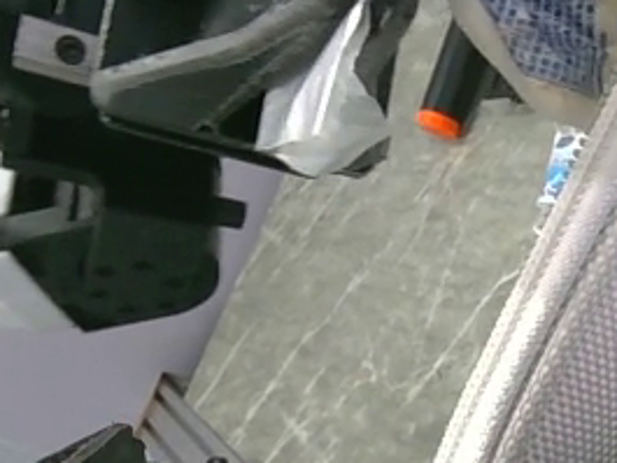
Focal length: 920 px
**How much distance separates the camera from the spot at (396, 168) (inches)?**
~29.1 in

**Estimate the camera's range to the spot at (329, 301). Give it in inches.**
~29.3 in

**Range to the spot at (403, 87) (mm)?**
~775 mm

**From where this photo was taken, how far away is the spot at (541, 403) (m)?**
~0.121 m

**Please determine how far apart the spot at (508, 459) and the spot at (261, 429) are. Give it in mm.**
~654 mm

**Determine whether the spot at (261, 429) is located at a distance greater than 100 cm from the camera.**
no

